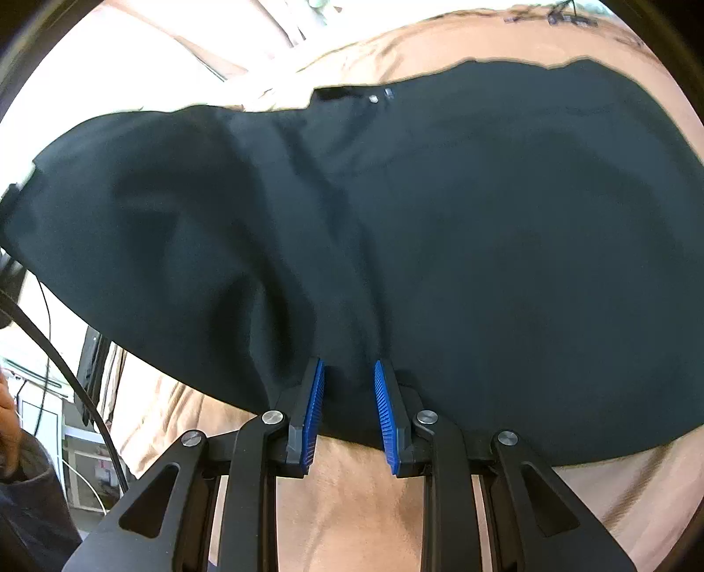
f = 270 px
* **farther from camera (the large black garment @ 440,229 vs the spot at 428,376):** The large black garment @ 440,229
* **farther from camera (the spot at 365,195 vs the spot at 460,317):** The spot at 365,195
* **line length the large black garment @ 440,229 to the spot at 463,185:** 4 cm
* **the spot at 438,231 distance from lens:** 15 cm
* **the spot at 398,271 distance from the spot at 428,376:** 6 cm
